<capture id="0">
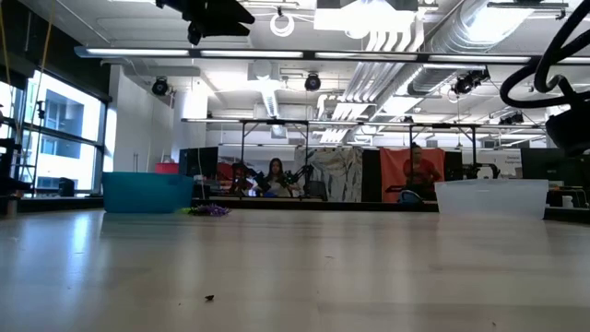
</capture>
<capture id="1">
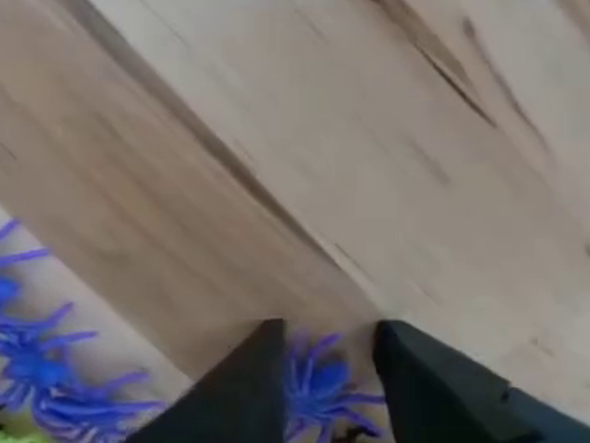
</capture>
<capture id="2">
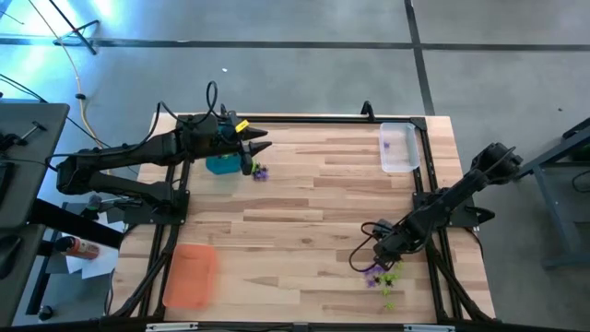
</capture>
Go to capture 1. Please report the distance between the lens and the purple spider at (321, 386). approx. 109 mm
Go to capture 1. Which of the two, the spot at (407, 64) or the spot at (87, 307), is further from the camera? the spot at (87, 307)
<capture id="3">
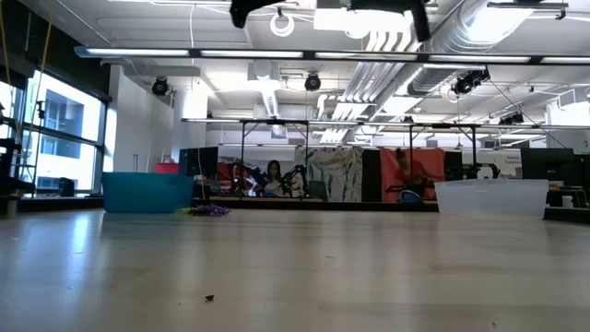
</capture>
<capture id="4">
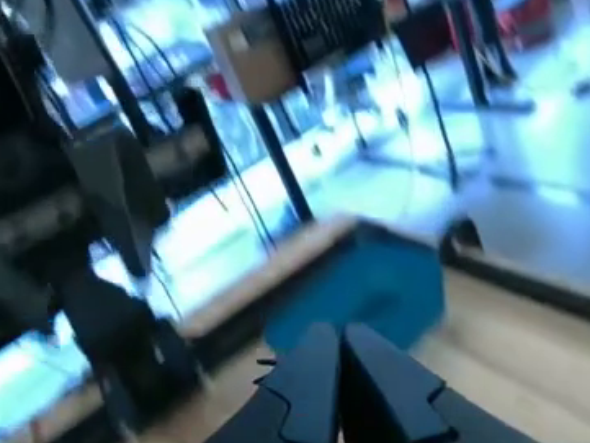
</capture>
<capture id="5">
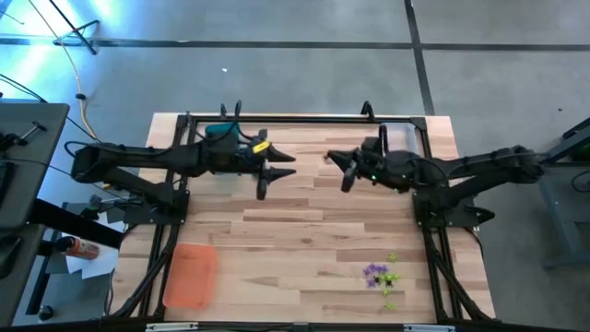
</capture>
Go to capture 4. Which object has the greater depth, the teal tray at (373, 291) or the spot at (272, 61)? the spot at (272, 61)
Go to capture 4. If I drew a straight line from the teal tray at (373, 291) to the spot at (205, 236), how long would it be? approx. 2783 mm
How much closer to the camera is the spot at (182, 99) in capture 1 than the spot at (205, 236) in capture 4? 3278 mm
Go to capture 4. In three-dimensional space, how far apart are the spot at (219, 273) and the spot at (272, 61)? approx. 1148 mm
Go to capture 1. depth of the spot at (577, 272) approx. 94 mm
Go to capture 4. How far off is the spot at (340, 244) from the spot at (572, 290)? approx. 342 mm
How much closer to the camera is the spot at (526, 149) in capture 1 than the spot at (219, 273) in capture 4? 2760 mm
